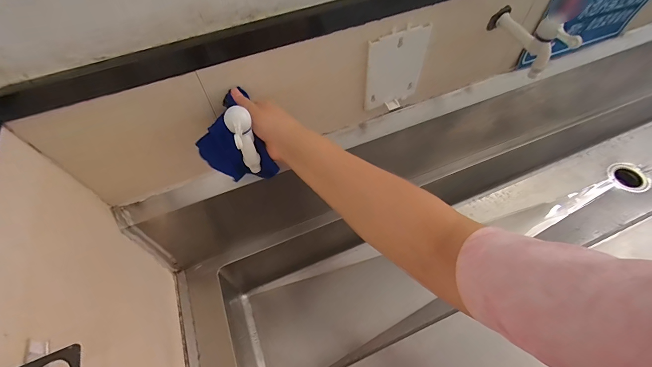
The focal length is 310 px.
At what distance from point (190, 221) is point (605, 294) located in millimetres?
748

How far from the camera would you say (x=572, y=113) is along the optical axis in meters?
1.113

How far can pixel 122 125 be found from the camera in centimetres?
53.2

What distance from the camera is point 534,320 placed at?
23.3cm

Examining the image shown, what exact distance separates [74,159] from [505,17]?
2.571ft

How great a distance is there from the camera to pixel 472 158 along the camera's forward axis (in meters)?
0.887

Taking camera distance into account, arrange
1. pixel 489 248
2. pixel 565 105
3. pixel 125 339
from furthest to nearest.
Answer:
pixel 565 105 > pixel 125 339 > pixel 489 248

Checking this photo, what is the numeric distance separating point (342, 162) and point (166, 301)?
505mm

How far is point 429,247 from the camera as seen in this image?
317 millimetres

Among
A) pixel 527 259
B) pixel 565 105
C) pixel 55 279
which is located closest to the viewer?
pixel 527 259

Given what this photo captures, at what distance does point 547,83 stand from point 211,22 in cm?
84.5

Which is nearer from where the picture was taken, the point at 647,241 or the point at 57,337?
the point at 57,337

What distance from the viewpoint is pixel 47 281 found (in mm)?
352

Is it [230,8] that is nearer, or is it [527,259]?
[527,259]

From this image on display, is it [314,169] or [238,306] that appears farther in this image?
[238,306]

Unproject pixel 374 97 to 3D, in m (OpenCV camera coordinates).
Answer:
(0.092, -0.165, 0.588)

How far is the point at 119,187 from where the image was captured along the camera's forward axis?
0.554m

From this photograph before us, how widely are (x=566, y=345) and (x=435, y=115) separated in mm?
552

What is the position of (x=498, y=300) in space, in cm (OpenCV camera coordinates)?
(14.3, 9.7, 25.5)

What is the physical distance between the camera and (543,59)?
526 millimetres

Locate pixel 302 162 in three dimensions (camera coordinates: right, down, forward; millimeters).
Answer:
(-31, -27, 408)

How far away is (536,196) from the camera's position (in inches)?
40.79

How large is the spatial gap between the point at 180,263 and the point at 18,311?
417 millimetres
